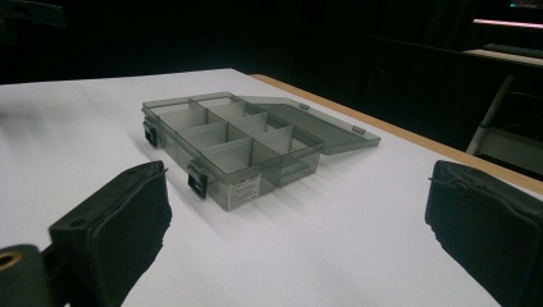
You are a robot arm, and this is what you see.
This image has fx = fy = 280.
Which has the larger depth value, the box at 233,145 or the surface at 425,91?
the surface at 425,91

